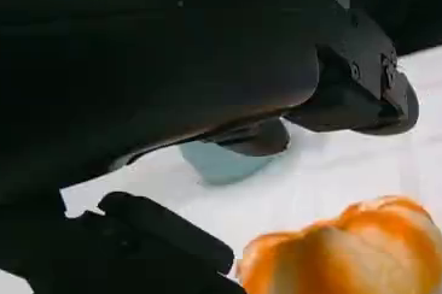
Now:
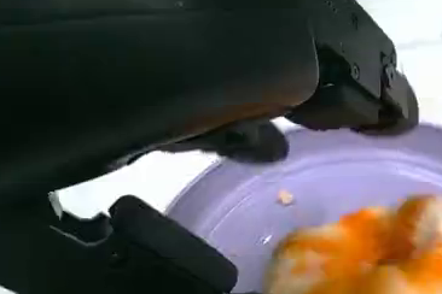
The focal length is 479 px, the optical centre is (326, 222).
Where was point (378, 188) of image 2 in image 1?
out of view
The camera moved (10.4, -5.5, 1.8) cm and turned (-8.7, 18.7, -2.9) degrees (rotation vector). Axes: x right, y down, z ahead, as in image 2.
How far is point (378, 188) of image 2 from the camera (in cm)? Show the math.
Same point in image 1: out of view, so can't triangulate
Depth: about 26.2 cm
